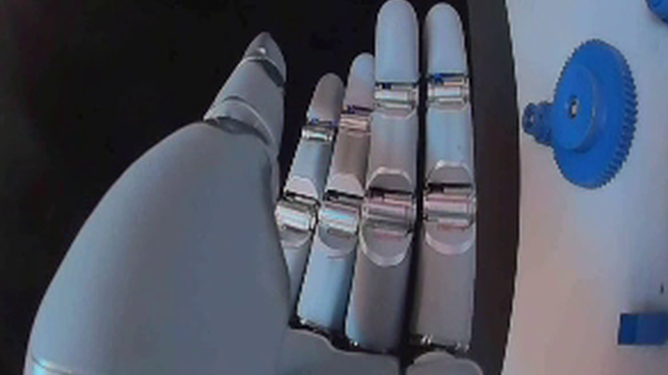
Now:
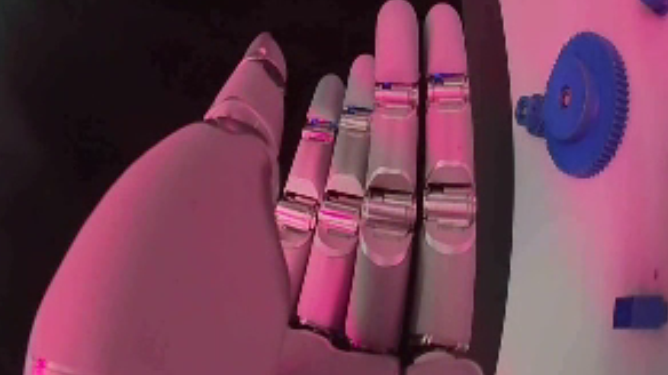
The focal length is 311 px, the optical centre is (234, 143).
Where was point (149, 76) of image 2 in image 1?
[154, 78]
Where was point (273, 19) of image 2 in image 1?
[272, 18]
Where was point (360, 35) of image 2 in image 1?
[360, 34]
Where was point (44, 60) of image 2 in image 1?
[49, 62]
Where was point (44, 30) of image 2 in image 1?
[49, 32]
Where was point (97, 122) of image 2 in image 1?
[101, 124]
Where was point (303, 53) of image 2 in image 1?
[302, 52]
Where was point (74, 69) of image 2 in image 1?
[78, 71]
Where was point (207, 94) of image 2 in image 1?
[206, 94]
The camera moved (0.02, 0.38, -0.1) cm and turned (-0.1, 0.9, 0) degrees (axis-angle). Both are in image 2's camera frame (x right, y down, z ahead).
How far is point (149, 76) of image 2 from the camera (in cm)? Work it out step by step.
Match in image 1: (154, 78)
Lens distortion: too large to triangulate
Depth ≈ 68.6 cm
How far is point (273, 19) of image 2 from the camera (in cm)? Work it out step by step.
Match in image 1: (272, 18)
Lens distortion: too large to triangulate
Depth ≈ 63.8 cm
